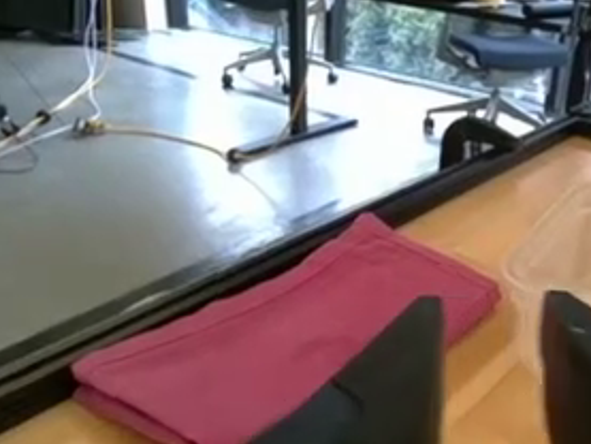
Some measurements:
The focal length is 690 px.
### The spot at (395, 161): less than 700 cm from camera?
Yes.

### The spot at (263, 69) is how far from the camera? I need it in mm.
Roughly 4536 mm from the viewpoint.

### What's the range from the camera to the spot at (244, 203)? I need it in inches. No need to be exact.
It's about 111 in away.

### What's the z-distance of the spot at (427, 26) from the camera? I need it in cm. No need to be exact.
I'd say 404 cm.

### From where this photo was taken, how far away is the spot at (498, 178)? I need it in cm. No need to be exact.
It's roughly 64 cm from the lens.

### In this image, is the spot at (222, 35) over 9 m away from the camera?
No.

